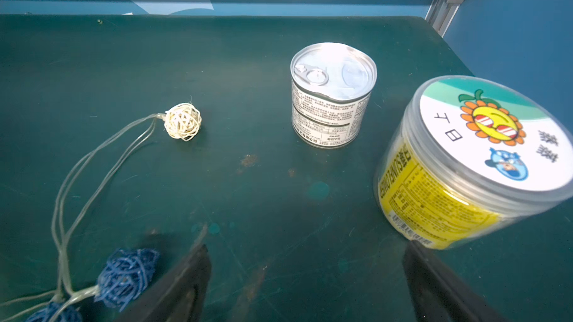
Prompt: Project the fingertip-to-silver can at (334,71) vector onto the approach axis: how long is it? I need it in mm. No need to be exact. Don't use digits.
Response: one hundred thirty-four millimetres

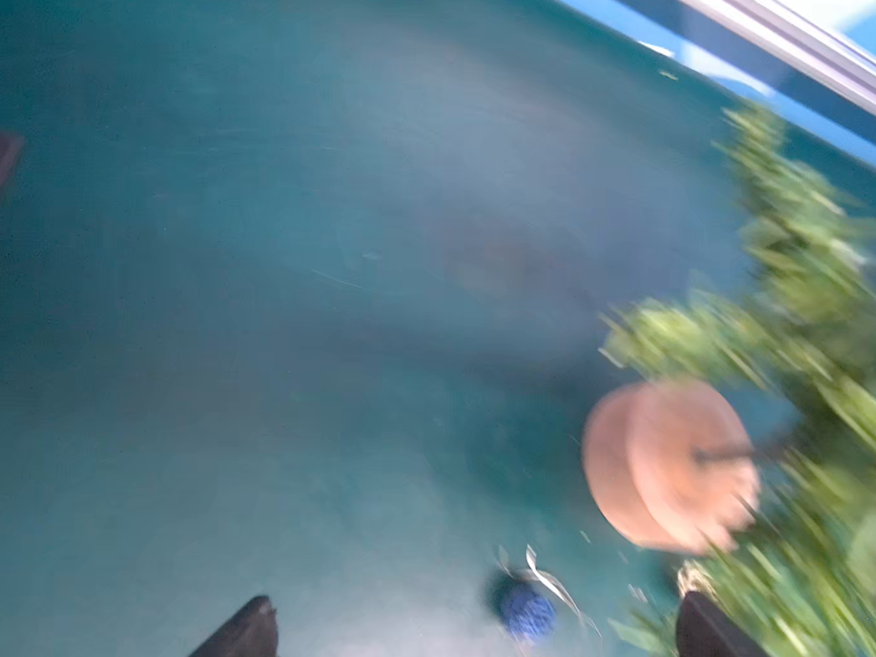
Prompt: Project the fingertip-to-blue ball vector onto the approach axis: how long is it? I need it in mm. No need to be exact. Don't use digits.
Response: ninety-three millimetres

